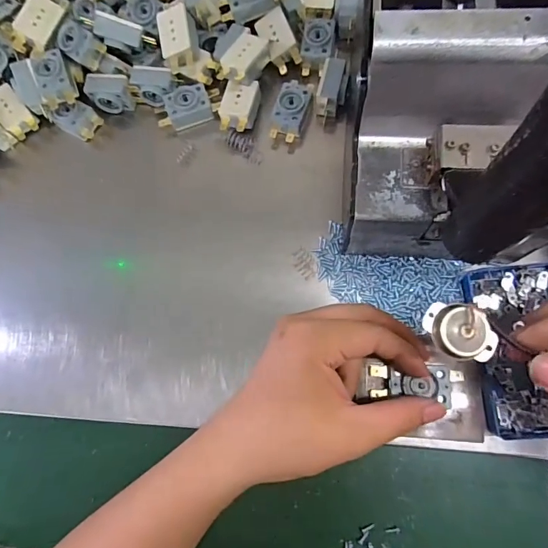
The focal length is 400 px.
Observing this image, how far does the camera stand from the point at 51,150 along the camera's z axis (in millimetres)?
375

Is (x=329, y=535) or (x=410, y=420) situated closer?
(x=410, y=420)

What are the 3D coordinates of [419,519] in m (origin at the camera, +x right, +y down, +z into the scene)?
(0.103, 0.174, 0.280)

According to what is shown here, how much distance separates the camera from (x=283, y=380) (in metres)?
0.22

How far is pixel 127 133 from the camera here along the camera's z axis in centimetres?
37.3

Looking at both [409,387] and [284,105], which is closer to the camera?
[409,387]

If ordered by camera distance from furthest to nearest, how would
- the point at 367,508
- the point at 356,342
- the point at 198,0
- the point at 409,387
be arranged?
the point at 198,0 > the point at 367,508 > the point at 409,387 > the point at 356,342

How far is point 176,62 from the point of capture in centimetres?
33.1

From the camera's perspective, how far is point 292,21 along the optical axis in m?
0.35

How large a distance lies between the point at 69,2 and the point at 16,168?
0.15 metres

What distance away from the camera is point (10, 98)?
1.162ft

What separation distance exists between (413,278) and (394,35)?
0.16 m

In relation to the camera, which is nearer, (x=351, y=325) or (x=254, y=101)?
(x=351, y=325)

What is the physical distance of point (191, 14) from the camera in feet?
1.06

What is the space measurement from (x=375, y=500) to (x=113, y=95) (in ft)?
1.28

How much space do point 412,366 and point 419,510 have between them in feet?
0.41

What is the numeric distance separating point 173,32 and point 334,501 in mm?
385

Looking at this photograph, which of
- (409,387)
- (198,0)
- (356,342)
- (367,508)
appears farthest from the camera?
(198,0)

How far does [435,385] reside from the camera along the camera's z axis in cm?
24.2

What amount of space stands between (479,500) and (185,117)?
1.233ft

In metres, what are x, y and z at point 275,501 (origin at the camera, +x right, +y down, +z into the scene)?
(0.001, 0.167, 0.291)

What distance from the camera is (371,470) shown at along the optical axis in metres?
0.29

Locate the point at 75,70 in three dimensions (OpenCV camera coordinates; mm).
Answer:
(-177, -181, 354)
